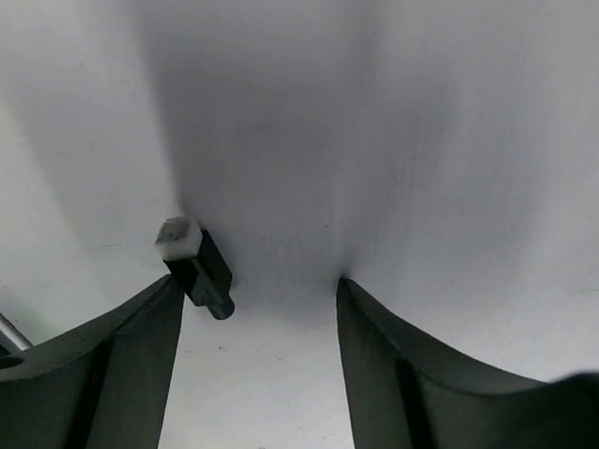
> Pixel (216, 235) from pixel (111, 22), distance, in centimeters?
6.5cm
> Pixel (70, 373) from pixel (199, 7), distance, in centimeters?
7.5cm
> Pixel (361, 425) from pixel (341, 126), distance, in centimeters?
7.1cm
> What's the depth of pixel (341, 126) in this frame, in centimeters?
10.8cm
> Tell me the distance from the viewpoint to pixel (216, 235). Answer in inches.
5.3in
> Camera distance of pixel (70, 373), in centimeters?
6.9cm
